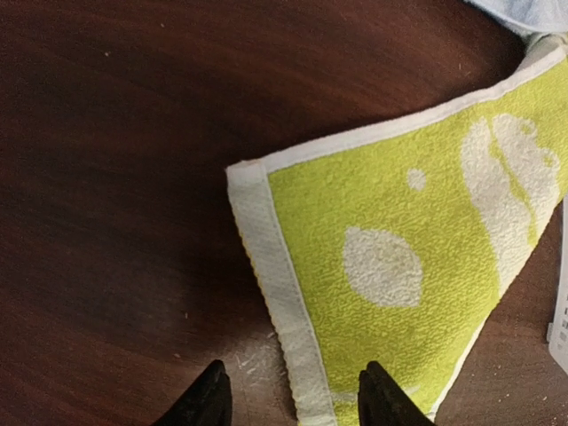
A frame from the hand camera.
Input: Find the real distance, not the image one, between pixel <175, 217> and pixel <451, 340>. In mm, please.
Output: approx. 133 mm
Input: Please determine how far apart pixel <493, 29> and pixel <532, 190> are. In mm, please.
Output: approx. 103 mm
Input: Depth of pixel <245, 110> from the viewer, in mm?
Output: approx. 109 mm
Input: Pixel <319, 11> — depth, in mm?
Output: approx. 110 mm
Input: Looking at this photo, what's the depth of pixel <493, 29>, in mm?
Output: approx. 129 mm
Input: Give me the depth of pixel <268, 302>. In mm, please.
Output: approx. 117 mm
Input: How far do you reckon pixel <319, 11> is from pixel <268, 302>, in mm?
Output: approx. 127 mm
